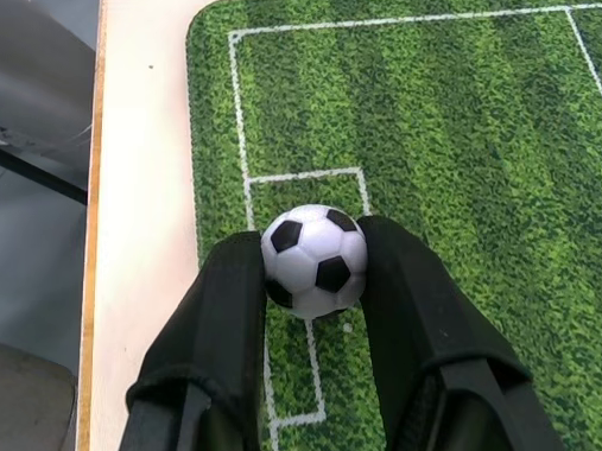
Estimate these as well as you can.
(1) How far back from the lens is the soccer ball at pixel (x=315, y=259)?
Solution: 8.7 centimetres
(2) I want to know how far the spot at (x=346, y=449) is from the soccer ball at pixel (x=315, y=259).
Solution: 4.7 centimetres
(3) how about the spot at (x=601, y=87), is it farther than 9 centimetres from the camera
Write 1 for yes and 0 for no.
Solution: 1
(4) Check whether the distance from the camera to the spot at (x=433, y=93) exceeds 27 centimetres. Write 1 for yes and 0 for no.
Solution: 0
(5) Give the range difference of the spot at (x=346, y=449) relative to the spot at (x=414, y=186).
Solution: -2.2 centimetres
